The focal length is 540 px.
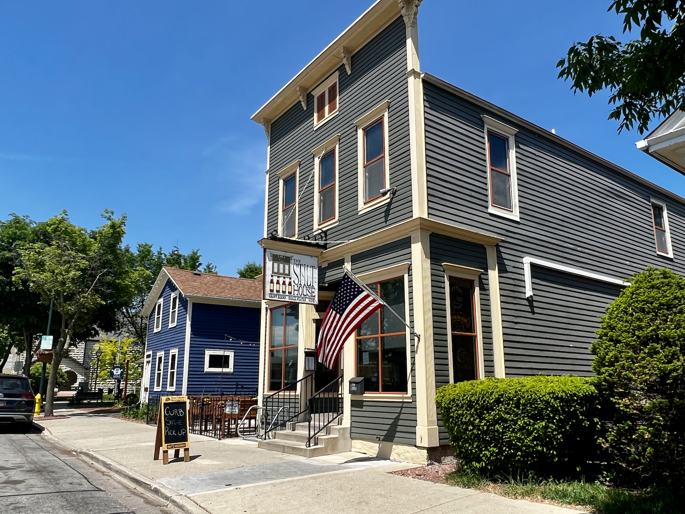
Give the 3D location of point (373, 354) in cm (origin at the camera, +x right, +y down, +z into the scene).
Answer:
(65, 205, 1141)

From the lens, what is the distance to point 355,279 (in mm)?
10625

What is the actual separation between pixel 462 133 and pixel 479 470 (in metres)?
7.29

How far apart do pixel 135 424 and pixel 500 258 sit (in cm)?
1479

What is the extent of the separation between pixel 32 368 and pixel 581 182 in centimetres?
4304

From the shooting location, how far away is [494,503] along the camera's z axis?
22.6 ft

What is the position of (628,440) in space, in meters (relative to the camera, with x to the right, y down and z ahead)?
(3.82, 2.44, 7.22)

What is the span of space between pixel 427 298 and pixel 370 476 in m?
3.40

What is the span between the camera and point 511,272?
40.3 feet

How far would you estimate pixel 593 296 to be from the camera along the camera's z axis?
46.8ft

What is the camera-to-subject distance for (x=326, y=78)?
14.5m

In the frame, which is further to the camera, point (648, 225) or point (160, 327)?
point (160, 327)

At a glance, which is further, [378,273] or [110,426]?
[110,426]

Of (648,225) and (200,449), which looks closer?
(200,449)

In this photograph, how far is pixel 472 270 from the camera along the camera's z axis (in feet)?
37.2

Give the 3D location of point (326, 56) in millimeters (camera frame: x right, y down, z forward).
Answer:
(-415, -5173, 13977)

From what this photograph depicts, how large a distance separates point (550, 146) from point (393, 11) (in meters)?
5.57

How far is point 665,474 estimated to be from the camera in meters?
6.78

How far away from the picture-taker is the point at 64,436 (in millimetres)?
16328

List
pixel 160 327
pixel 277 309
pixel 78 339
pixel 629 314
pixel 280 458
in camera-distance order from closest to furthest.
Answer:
pixel 629 314 → pixel 280 458 → pixel 277 309 → pixel 160 327 → pixel 78 339

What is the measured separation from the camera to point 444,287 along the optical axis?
10.8 meters

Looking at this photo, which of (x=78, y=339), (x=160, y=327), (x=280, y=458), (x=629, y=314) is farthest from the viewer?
(x=78, y=339)

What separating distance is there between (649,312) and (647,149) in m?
2.21
